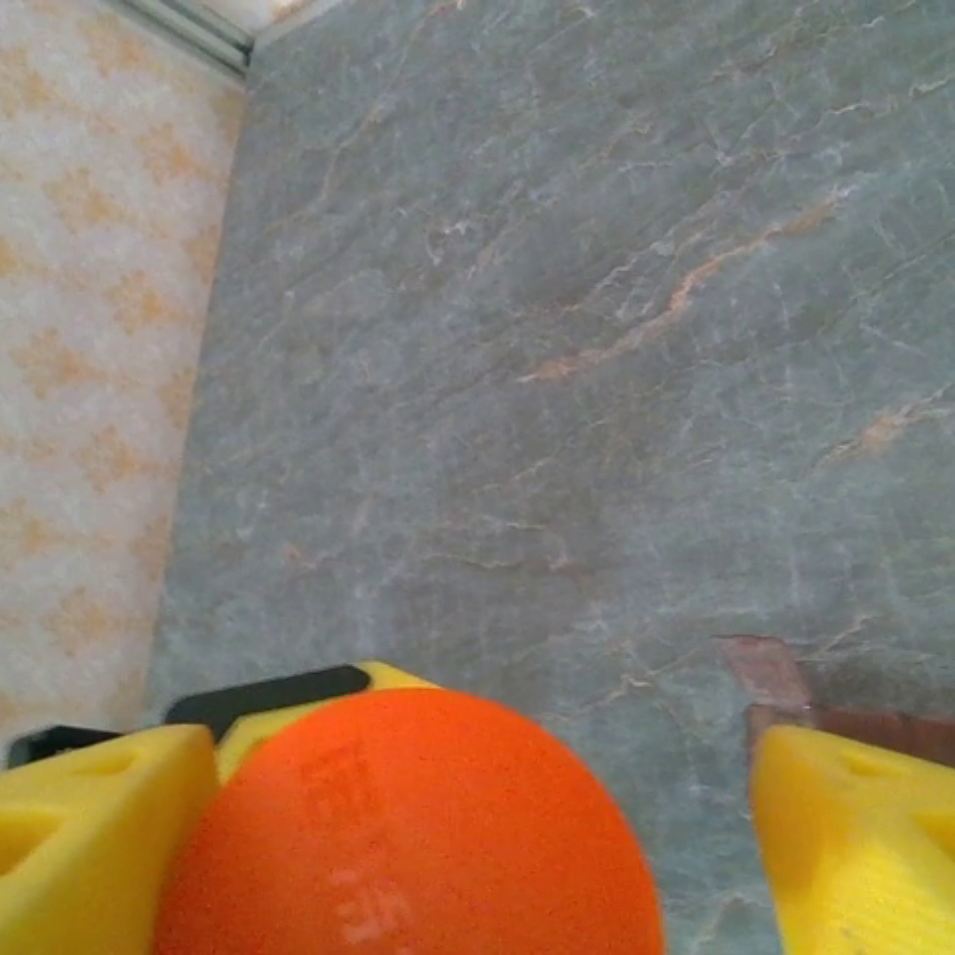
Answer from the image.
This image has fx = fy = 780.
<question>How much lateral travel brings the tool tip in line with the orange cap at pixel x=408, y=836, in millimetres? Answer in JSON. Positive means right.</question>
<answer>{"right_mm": -8}</answer>
